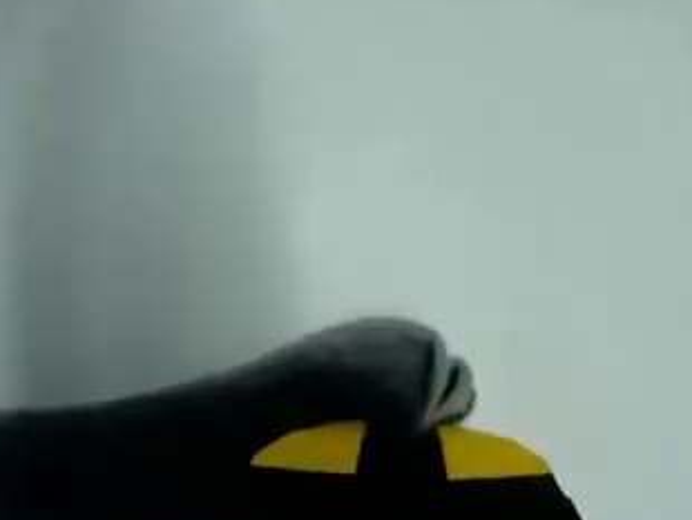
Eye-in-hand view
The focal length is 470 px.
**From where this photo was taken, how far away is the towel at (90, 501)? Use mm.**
97 millimetres

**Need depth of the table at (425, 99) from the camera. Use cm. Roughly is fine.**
17 centimetres

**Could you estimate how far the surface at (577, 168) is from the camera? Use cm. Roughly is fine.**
17 centimetres

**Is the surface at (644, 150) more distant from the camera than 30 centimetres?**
no

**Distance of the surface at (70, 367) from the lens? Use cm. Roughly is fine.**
12 centimetres

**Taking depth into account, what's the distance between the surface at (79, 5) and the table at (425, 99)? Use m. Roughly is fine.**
0.16 metres

